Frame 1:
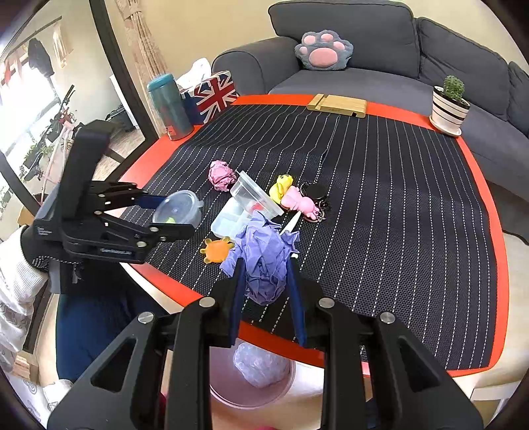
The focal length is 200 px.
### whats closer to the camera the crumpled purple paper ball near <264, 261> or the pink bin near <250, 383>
the crumpled purple paper ball

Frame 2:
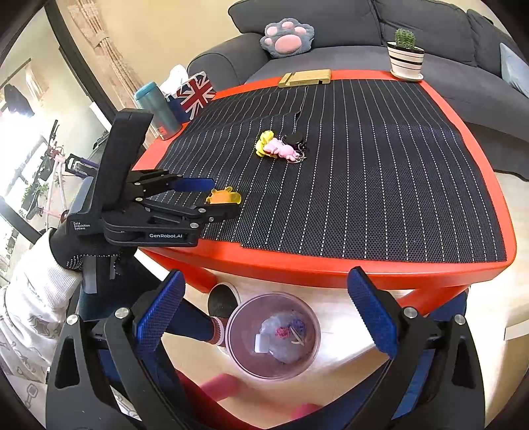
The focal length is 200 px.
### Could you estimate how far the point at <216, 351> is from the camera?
55.8 centimeters

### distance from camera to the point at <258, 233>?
21.0 centimeters

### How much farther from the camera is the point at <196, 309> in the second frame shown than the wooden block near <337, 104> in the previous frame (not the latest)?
6.9 centimeters

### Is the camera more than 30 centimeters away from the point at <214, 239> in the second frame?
nope

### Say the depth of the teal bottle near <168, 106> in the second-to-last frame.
36.6 centimeters

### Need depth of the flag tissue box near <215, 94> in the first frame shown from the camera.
44.6 centimeters

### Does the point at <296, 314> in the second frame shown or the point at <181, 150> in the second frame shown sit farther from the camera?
the point at <296, 314> in the second frame shown

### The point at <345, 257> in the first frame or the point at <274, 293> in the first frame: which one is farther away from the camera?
the point at <345, 257> in the first frame

